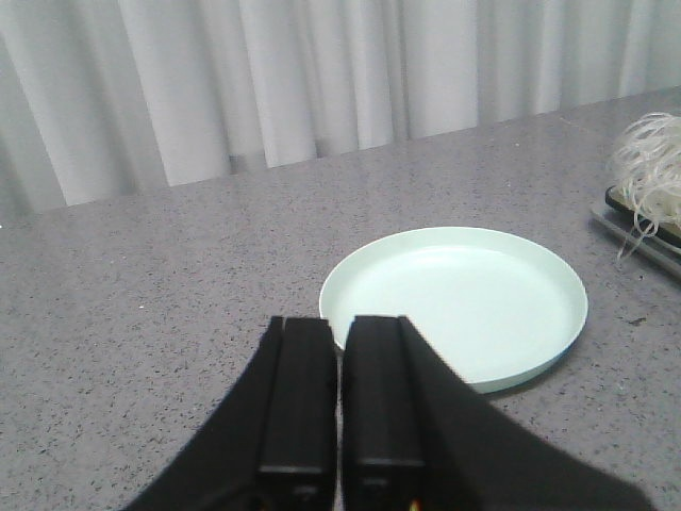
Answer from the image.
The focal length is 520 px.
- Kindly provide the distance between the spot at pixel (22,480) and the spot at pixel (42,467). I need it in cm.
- Around 1.1cm
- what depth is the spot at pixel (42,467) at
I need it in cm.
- Around 30.6cm
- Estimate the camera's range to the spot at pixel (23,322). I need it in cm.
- Around 44.9cm
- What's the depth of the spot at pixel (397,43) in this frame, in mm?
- Around 707mm
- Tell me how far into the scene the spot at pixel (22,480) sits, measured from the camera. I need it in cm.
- Around 30.0cm
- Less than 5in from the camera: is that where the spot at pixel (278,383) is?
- Yes
